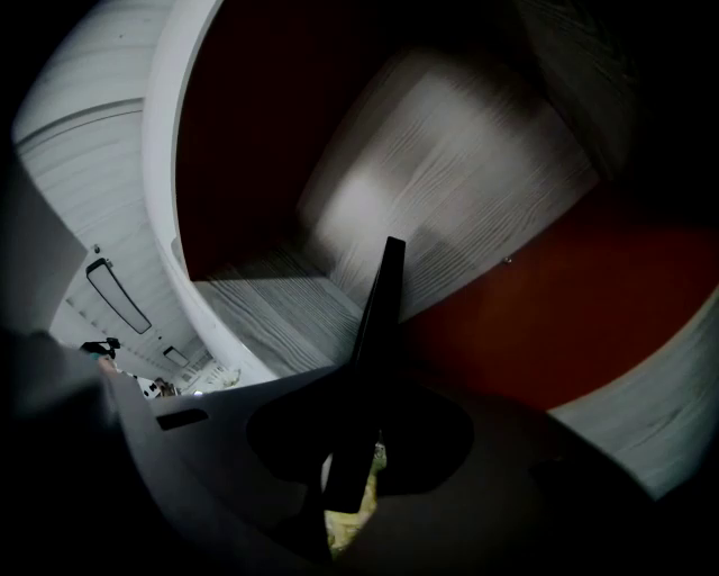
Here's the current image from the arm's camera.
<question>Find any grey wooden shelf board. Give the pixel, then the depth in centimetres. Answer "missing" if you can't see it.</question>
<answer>(281, 304), 17.2 cm</answer>
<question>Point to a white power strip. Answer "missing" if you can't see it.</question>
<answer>missing</answer>
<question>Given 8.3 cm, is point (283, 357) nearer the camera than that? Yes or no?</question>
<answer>no</answer>
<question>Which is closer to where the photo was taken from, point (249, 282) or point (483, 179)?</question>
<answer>It looks like point (483, 179) is nearer.</answer>
